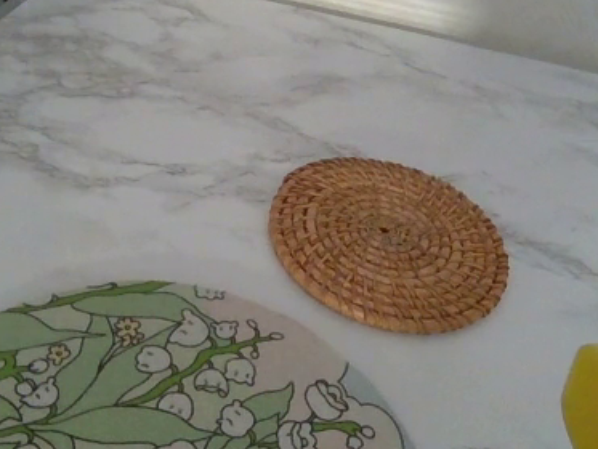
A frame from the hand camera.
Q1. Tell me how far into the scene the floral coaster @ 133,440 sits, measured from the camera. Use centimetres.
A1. 19.7 cm

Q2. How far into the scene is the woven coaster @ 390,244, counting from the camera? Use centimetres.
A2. 28.2 cm

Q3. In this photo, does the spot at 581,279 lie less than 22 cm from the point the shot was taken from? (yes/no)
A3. No

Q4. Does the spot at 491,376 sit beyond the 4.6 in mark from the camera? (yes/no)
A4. Yes

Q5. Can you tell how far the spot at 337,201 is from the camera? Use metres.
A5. 0.296 m

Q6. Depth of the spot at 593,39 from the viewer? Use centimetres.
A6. 46.2 cm

